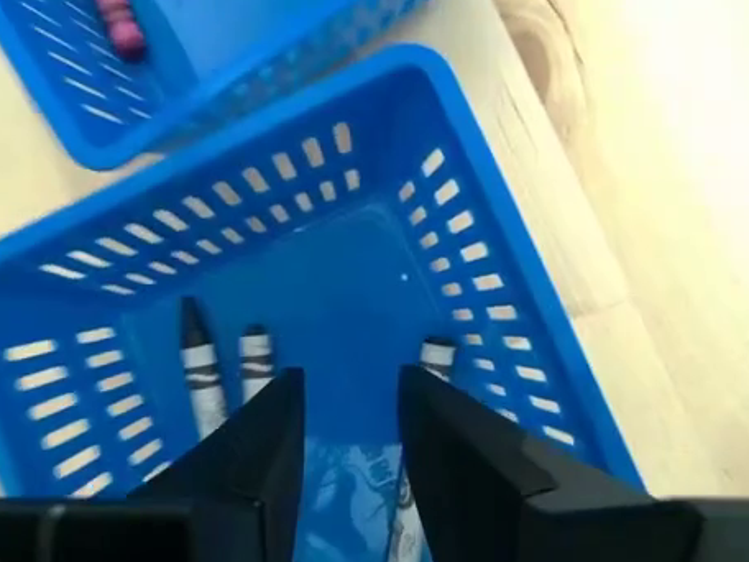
**Question:** Cropping away the half of the image with the pink crayon located at <130, 50>, which half would be kept, left or right?
**Answer:** Right.

**Question:** Which side edge, left or right, would the pink crayon located at <130, 50> leave the frame through if it took the shortest horizontal path out?
**Answer:** Left.

